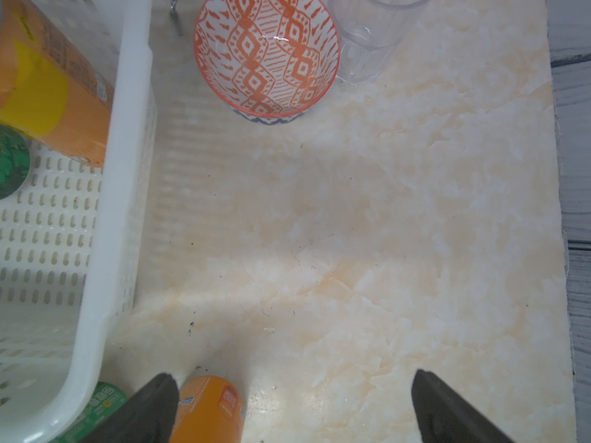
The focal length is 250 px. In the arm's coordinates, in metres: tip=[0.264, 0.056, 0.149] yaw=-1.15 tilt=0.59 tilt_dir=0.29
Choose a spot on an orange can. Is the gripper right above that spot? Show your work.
Orange can: pixel (19, 74)
Going straight down, the gripper lands at: (284, 309)
Gap right in the picture: about -0.141 m
Gap up in the picture: about 0.126 m
Picture right, in the arm's axes = (cos(yaw), sin(yaw)) = (cos(-1.15), sin(-1.15)) = (0.408, -0.913)
Picture up, in the arm's axes = (-sin(yaw), cos(yaw)) = (0.913, 0.408)
Move = gap right * picture right + gap up * picture up = -0.141 * (0.408, -0.913) + 0.126 * (0.913, 0.408) = (0.058, 0.180) m
New position = tip + move = (0.264, 0.056) + (0.058, 0.180) = (0.322, 0.236) m
Length of the move = sqrt(0.058^2 + 0.180^2) = 0.189 m
Lined up (within 0.02 m)? 0.189 >= 0.02, so no
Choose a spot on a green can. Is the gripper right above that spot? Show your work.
Green can: pixel (4, 163)
Going straight down, the gripper lands at: (284, 309)
Gap right in the picture: about -0.220 m
Gap up in the picture: about 0.110 m
Picture right, in the arm's axes = (cos(yaw), sin(yaw)) = (cos(-1.15), sin(-1.15)) = (0.408, -0.913)
Picture up, in the arm's axes = (-sin(yaw), cos(yaw)) = (0.913, 0.408)
Move = gap right * picture right + gap up * picture up = -0.220 * (0.408, -0.913) + 0.110 * (0.913, 0.408) = (0.011, 0.246) m
New position = tip + move = (0.264, 0.056) + (0.011, 0.246) = (0.275, 0.302) m
Length of the move = sqrt(0.011^2 + 0.246^2) = 0.246 m
Lined up (within 0.02 m)? 0.246 >= 0.02, so no
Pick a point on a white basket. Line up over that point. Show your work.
White basket: pixel (28, 320)
Going straight down, the gripper lands at: (284, 309)
Gap right in the picture: about -0.211 m
Gap up in the picture: about -0.005 m
Picture right, in the arm's axes = (cos(yaw), sin(yaw)) = (cos(-1.15), sin(-1.15)) = (0.408, -0.913)
Picture up, in the arm's axes = (-sin(yaw), cos(yaw)) = (0.913, 0.408)
Move = gap right * picture right + gap up * picture up = -0.211 * (0.408, -0.913) + (-0.005) * (0.913, 0.408) = (-0.091, 0.191) m
New position = tip + move = (0.264, 0.056) + (-0.091, 0.191) = (0.173, 0.247) m
Length of the move = sqrt((-0.091)^2 + 0.191^2) = 0.212 m
Lined up to begin with (within 0.02 m)? 0.212 >= 0.02, so no
